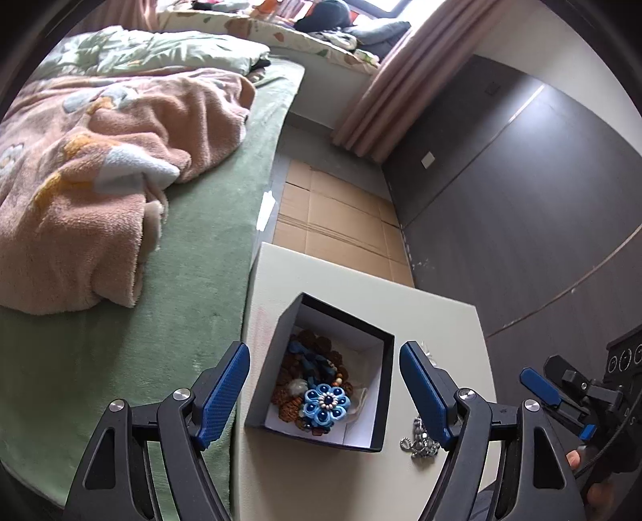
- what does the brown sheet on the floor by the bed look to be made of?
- It looks like cardboard.
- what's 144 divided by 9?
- 144 divided by 9 is 16.
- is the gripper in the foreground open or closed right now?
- open
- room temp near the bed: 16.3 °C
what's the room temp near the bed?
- 16.3 °C
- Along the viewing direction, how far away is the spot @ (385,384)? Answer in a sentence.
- It's about 20.3cm away.
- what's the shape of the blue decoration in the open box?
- a flower with beads
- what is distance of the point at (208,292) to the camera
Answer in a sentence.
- It's about 22.6cm away.
